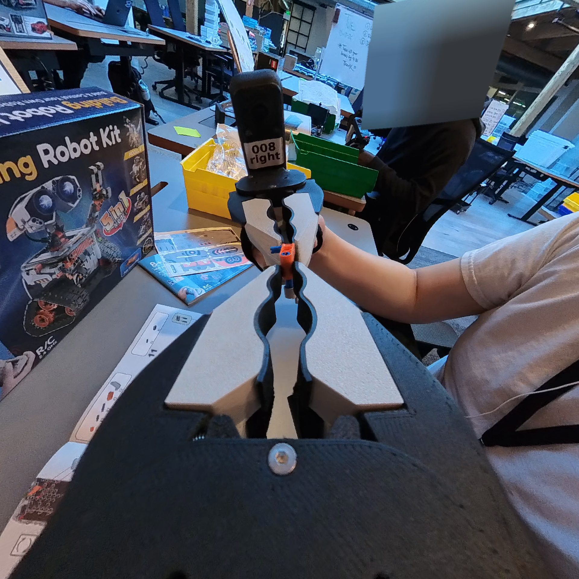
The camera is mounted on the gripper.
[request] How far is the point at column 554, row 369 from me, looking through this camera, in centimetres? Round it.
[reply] The point at column 554, row 369 sits about 27 centimetres away.
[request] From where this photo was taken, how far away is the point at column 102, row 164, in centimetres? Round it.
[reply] Roughly 27 centimetres from the viewpoint.
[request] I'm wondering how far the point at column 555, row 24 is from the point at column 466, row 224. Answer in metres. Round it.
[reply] Roughly 4.73 metres.
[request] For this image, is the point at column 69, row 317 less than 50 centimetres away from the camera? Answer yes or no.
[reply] Yes
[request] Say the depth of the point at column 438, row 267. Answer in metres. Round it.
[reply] I'd say 0.39 metres.
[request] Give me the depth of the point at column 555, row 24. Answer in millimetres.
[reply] Somewhere near 4436 millimetres.
